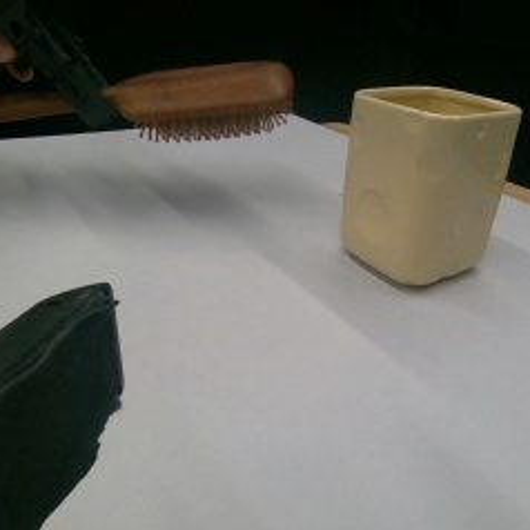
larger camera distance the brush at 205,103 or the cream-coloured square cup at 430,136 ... brush
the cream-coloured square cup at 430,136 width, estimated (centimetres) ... 10
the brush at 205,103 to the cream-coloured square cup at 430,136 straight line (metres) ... 0.18
